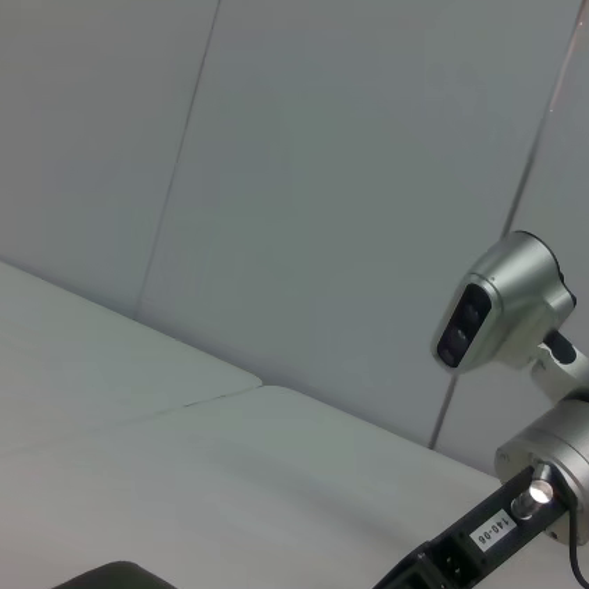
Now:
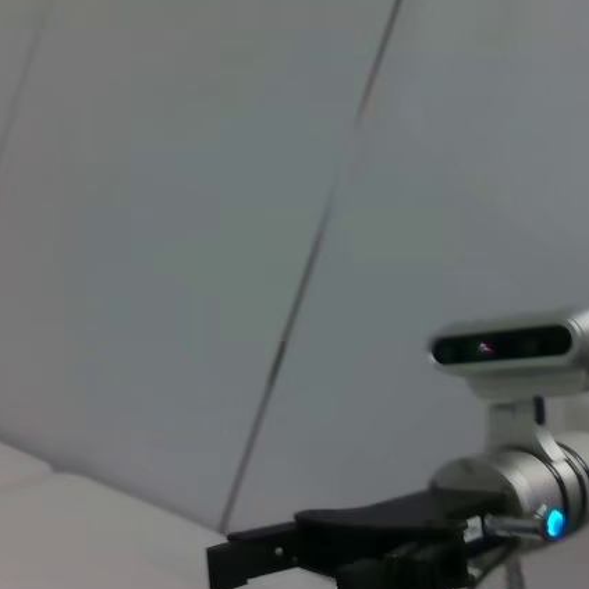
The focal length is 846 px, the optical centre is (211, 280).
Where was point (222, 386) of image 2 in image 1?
[429, 302]
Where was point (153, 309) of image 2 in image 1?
[357, 226]
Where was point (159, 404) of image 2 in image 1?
[363, 319]
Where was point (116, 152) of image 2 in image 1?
[317, 67]
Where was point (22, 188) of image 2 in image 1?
[225, 109]
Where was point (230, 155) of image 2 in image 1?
[438, 62]
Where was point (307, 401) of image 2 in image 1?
hidden
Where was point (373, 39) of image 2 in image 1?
out of view
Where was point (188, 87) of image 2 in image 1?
out of view
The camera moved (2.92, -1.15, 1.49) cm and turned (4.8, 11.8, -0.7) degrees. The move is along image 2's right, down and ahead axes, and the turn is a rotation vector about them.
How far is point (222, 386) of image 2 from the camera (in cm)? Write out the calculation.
Same point in image 1: (429, 302)
Lens distortion: small
With the camera's turn undone = (429, 302) rotated by (-4.8, -11.8, 0.7) degrees = (250, 373)
Shift in x = 250 − 222 = 28 px
Pixels from centre = 250 − 211 = 39 px
Depth = (focal length × move right − pixels from centre × move ahead) ÷ shift = (846 × 2.92 − 39 × 1.49) ÷ 28 = (2470.32 − 58.11) ÷ 28 = 2412.21 ÷ 28 = 86.2 cm
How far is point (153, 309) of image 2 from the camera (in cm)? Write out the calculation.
Same point in image 1: (357, 226)
Lens distortion: small
With the camera's turn undone = (357, 226) rotated by (-4.8, -11.8, 0.7) degrees = (181, 298)
Shift in x = 181 − 153 = 28 px
Pixels from centre = 181 − 211 = -30 px
Depth = (focal length × move right − pixels from centre × move ahead) ÷ shift = (846 × 2.92 − (-30) × 1.49) ÷ 28 = (2470.32 − (-44.7)) ÷ 28 = 2515.02 ÷ 28 = 89.8 cm
